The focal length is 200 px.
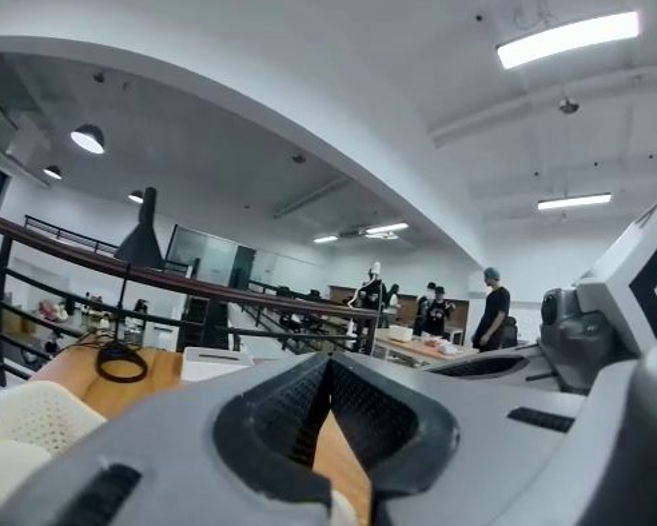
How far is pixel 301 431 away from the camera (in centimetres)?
7.7

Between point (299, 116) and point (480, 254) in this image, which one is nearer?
point (299, 116)

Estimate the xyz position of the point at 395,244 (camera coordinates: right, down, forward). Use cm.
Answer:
(196.2, -51.7, 567.0)

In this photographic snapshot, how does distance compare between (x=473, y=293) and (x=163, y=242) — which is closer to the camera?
(x=473, y=293)

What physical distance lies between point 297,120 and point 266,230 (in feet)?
17.045

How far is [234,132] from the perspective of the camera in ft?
9.516

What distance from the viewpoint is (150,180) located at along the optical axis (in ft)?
13.247

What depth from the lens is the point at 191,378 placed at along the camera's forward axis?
0.454m

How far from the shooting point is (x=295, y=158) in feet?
8.726

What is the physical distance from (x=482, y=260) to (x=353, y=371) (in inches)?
190.13

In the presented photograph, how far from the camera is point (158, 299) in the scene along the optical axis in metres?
4.344

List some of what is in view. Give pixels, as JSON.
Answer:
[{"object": "ceiling", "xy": [301, 34]}]

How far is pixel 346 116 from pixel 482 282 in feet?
14.014

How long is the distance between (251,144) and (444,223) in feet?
11.414

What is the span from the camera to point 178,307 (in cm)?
393.3

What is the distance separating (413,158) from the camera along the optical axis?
2.125m

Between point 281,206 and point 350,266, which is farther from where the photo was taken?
point 350,266

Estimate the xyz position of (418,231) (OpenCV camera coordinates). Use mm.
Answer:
(2389, -819, 5029)
